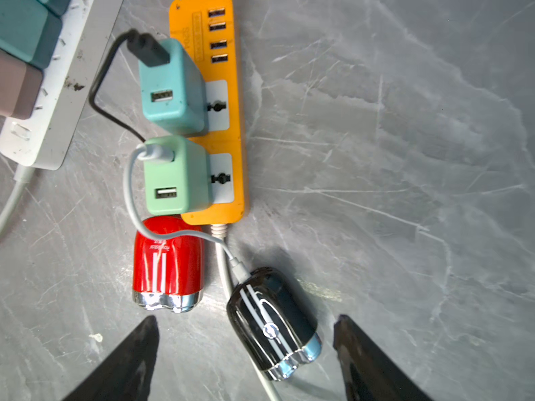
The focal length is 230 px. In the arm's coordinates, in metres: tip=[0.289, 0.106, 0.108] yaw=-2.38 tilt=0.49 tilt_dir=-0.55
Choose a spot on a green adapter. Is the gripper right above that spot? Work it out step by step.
Green adapter: at (178, 181)
Spot straight below the gripper: (262, 268)
Offset right in the image ≈ -0.042 m
Offset up in the image ≈ 0.059 m
Image right, in the arm's axes = (cos(yaw), sin(yaw)) = (cos(-2.38), sin(-2.38)) = (-0.724, -0.690)
Image up, in the arm's axes = (-sin(yaw), cos(yaw)) = (0.690, -0.724)
Move = offset right × image right + offset up × image up = -0.042 × (-0.724, -0.690) + 0.059 × (0.690, -0.724) = (0.071, -0.014) m
Target = tip + move = (0.289, 0.106) + (0.071, -0.014) = (0.360, 0.092) m
Length of the move = √(0.071² + (-0.014)²) = 0.072 m
Lined up (within 0.02 m)? 0.072 ≥ 0.02, so no
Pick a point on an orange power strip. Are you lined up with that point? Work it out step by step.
Orange power strip: at (203, 21)
Spot straight below the gripper: (262, 268)
Offset right in the image ≈ -0.042 m
Offset up in the image ≈ 0.172 m
Image right, in the arm's axes = (cos(yaw), sin(yaw)) = (cos(-2.38), sin(-2.38)) = (-0.724, -0.690)
Image up, in the arm's axes = (-sin(yaw), cos(yaw)) = (0.690, -0.724)
Move = offset right × image right + offset up × image up = -0.042 × (-0.724, -0.690) + 0.172 × (0.690, -0.724) = (0.149, -0.096) m
Target = tip + move = (0.289, 0.106) + (0.149, -0.096) = (0.438, 0.010) m
Length of the move = √(0.149² + (-0.096)²) = 0.177 m
Lined up (within 0.02 m)? 0.177 ≥ 0.02, so no
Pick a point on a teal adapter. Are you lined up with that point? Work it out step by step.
Teal adapter: at (174, 96)
Spot straight below the gripper: (262, 268)
Offset right in the image ≈ -0.044 m
Offset up in the image ≈ 0.102 m
Image right, in the arm's axes = (cos(yaw), sin(yaw)) = (cos(-2.38), sin(-2.38)) = (-0.724, -0.690)
Image up, in the arm's axes = (-sin(yaw), cos(yaw)) = (0.690, -0.724)
Move = offset right × image right + offset up × image up = -0.044 × (-0.724, -0.690) + 0.102 × (0.690, -0.724) = (0.102, -0.043) m
Target = tip + move = (0.289, 0.106) + (0.102, -0.043) = (0.391, 0.063) m
Length of the move = √(0.102² + (-0.043)²) = 0.111 m
Lined up (within 0.02 m)? 0.111 ≥ 0.02, so no
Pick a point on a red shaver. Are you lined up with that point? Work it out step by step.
Red shaver: at (169, 262)
Spot straight below the gripper: (262, 268)
Offset right in the image ≈ -0.068 m
Offset up in the image ≈ 0.005 m
Image right, in the arm's axes = (cos(yaw), sin(yaw)) = (cos(-2.38), sin(-2.38)) = (-0.724, -0.690)
Image up, in the arm's axes = (-sin(yaw), cos(yaw)) = (0.690, -0.724)
Move = offset right × image right + offset up × image up = -0.068 × (-0.724, -0.690) + 0.005 × (0.690, -0.724) = (0.053, 0.043) m
Target = tip + move = (0.289, 0.106) + (0.053, 0.043) = (0.342, 0.149) m
Length of the move = √(0.053² + 0.043²) = 0.068 m
Lined up (within 0.02 m)? 0.068 ≥ 0.02, so no
